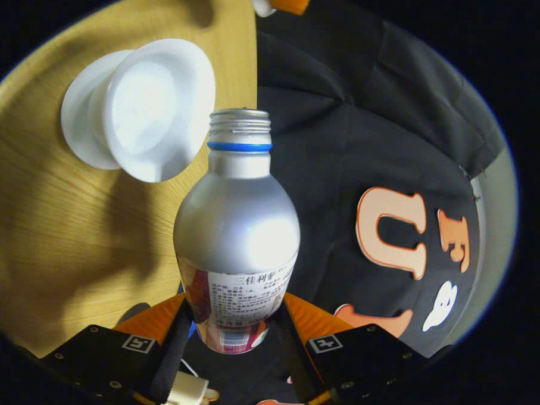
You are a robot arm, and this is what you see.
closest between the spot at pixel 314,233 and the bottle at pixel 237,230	The bottle at pixel 237,230
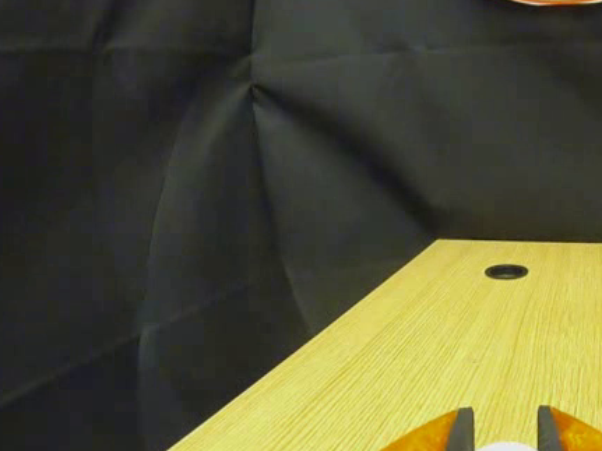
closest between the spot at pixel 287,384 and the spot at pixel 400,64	The spot at pixel 287,384
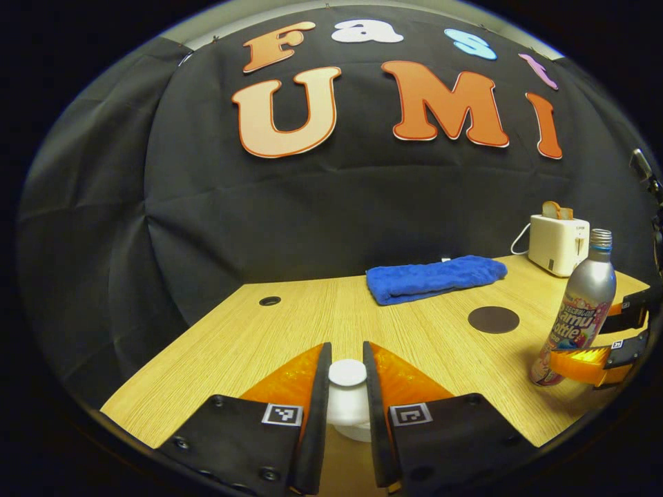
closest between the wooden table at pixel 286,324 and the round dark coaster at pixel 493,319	The round dark coaster
